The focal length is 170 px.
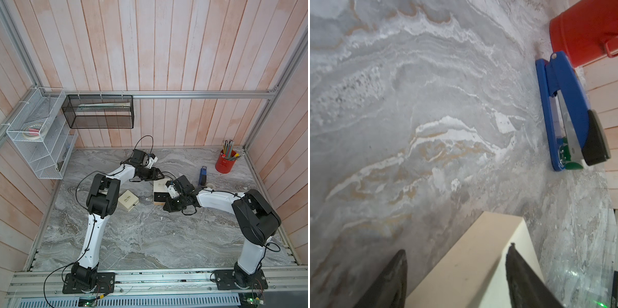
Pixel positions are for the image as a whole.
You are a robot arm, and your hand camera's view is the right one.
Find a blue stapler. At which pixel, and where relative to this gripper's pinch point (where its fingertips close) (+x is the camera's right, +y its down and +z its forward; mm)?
[566,112], offset (142, -105, 147)

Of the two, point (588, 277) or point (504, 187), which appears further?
point (588, 277)

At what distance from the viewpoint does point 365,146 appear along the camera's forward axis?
8.9 cm

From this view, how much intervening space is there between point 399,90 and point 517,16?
0.21 meters

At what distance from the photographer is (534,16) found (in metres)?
0.27

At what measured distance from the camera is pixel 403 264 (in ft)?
0.27

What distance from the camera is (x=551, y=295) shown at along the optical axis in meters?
0.06

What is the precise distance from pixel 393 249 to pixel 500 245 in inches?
2.46

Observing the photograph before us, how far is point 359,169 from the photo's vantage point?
8.6 centimetres

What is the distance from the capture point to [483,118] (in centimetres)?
15.9

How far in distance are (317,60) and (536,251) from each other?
244 millimetres

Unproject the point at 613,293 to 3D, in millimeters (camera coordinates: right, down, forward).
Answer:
(357, 312, 423)

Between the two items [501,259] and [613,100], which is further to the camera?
[613,100]

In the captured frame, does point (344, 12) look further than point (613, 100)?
No

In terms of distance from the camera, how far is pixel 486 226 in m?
0.13

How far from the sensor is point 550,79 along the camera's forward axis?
246 mm

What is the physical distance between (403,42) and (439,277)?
0.14m

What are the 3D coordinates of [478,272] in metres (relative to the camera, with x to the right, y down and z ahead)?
(0.008, 0.060, 0.093)
